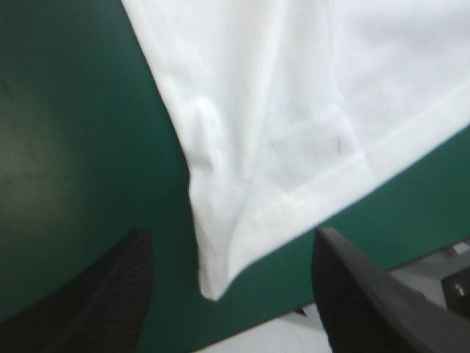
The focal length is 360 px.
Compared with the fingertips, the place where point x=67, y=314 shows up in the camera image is lower.
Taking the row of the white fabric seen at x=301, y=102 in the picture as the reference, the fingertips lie below it.
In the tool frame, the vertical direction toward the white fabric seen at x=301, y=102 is up.
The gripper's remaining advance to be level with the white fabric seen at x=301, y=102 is 3.5 in.
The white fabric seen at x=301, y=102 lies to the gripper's right.
